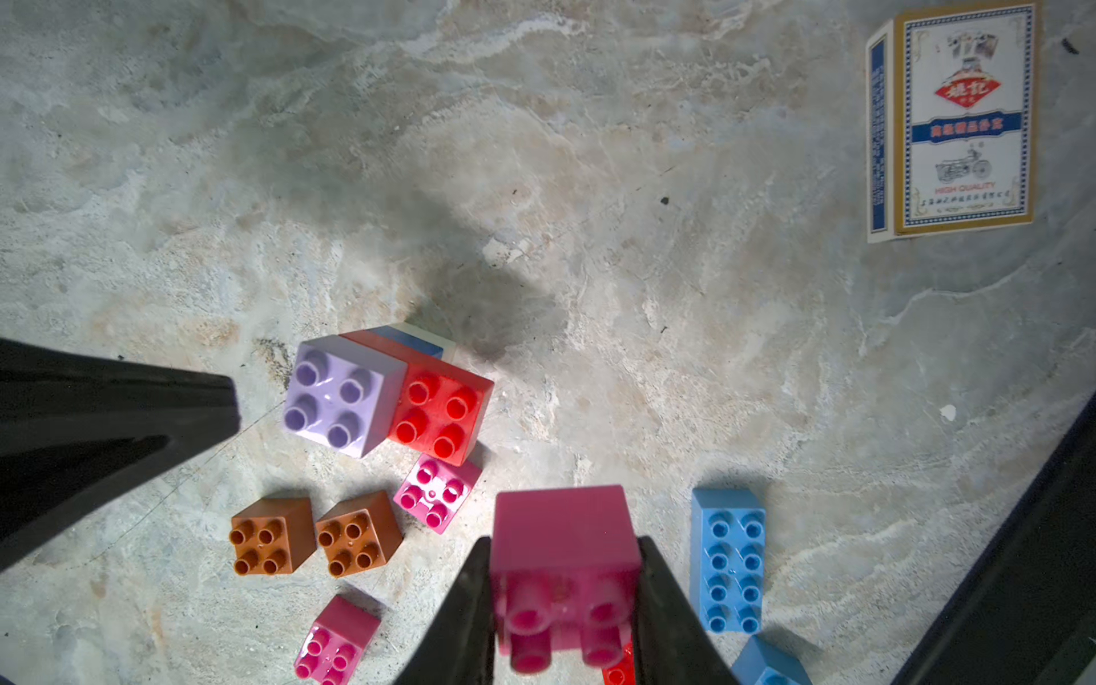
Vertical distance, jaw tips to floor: 11.4 cm.
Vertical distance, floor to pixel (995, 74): 1.8 cm.
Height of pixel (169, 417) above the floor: 11.0 cm.
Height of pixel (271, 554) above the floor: 2.0 cm.
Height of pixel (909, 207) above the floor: 1.8 cm.
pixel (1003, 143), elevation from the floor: 1.9 cm.
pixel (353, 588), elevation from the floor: 0.0 cm.
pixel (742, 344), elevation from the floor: 0.0 cm.
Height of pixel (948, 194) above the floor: 1.9 cm.
